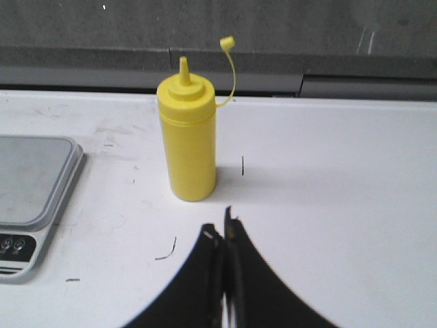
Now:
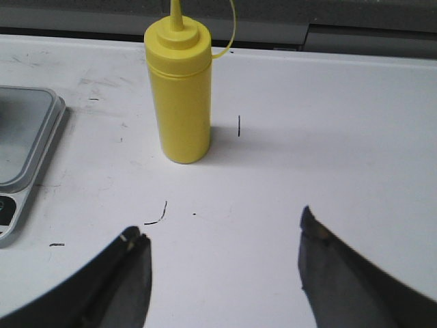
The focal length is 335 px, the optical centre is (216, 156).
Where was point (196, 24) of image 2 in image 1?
[202, 80]
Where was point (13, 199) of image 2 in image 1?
[33, 238]
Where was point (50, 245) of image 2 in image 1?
[66, 281]
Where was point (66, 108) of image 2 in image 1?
[83, 154]
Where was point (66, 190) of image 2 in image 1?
[82, 229]
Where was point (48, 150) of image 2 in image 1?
[67, 192]
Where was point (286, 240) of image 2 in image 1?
[290, 274]
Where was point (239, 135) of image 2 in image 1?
[243, 174]
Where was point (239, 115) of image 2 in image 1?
[242, 156]
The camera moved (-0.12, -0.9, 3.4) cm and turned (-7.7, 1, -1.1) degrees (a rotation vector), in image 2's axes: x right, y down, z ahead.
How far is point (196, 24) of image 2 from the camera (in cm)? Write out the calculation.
Same point in image 1: (202, 80)
Lens distortion: small
Without the rotation = (202, 80) rotated by (7.7, -1, 1.1) degrees = (197, 30)
Parallax in y = 30 − 24 = 6 px, too small to triangulate
Estimated depth ≈ 30.2 cm
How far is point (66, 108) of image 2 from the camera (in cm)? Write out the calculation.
Same point in image 1: (83, 154)
Lens distortion: small
Without the rotation = (83, 154) rotated by (7.7, -1, 1.1) degrees = (75, 106)
Parallax in x = 75 − 66 = 9 px, too small to triangulate
Estimated depth ≈ 46.5 cm
